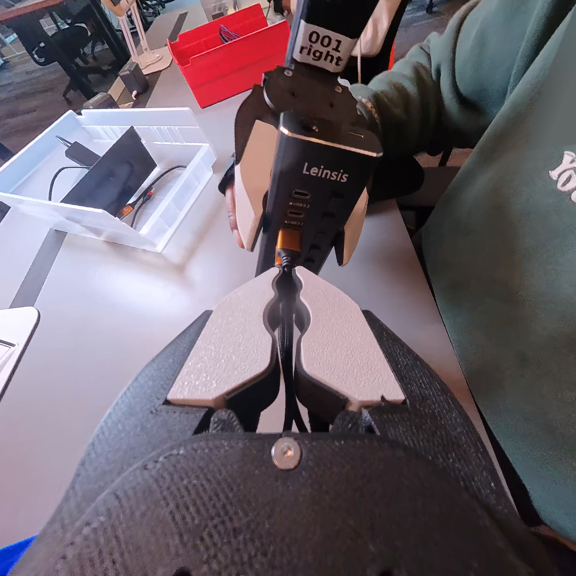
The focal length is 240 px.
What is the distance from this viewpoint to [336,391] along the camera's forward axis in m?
0.066

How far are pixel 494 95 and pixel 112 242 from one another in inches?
21.69

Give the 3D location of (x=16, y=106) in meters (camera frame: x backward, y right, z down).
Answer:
(-3.085, -3.460, -2.311)

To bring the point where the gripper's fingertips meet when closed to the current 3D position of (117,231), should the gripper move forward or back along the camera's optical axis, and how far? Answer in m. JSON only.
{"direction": "forward", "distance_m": 0.199}

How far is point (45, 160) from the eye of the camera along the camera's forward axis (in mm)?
432

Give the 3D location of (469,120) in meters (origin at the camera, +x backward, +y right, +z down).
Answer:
(-0.292, 0.218, -0.202)

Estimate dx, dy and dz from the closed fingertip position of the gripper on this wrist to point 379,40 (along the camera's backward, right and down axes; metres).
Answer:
(-0.567, 0.269, -0.721)

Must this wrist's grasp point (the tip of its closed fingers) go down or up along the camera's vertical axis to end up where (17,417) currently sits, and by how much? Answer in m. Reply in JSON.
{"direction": "down", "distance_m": 0.165}

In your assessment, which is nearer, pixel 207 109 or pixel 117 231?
pixel 117 231

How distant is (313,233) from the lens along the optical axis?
6.13 inches

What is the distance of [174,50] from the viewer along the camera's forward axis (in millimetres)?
681

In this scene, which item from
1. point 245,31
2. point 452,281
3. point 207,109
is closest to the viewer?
point 452,281

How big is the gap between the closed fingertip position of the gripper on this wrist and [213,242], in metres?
0.259

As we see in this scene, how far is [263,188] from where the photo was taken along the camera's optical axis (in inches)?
6.14

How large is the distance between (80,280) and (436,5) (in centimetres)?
375.5

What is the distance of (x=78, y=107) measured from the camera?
268.2 cm

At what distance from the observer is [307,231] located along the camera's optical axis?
0.154m

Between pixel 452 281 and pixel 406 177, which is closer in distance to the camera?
pixel 452 281

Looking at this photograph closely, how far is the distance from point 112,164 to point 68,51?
361.4cm

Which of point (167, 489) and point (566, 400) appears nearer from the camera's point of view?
point (167, 489)

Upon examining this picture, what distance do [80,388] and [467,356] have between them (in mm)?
427

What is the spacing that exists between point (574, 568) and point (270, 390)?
0.827 feet

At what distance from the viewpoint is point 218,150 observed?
1.614 feet

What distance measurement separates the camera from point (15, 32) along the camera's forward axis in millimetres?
2245

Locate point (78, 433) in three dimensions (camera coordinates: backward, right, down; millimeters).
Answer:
(-269, -233, 162)

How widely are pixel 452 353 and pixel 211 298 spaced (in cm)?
28.1

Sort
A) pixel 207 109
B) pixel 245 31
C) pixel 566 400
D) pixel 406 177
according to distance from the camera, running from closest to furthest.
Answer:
pixel 566 400 → pixel 406 177 → pixel 207 109 → pixel 245 31
